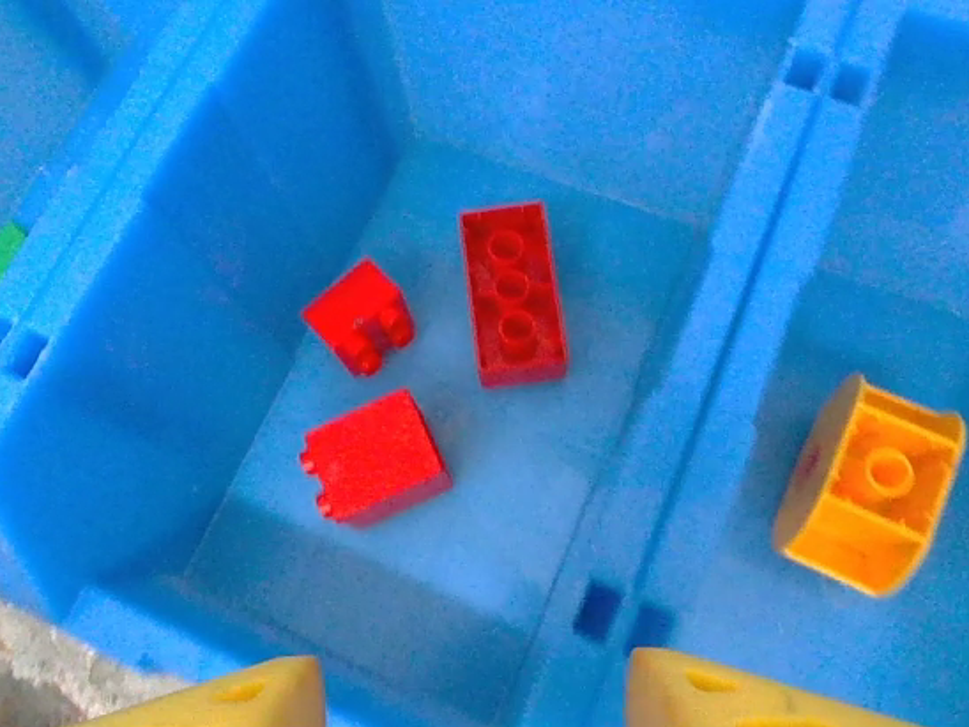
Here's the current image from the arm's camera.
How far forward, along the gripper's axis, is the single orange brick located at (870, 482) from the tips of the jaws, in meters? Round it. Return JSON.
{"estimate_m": 0.10}

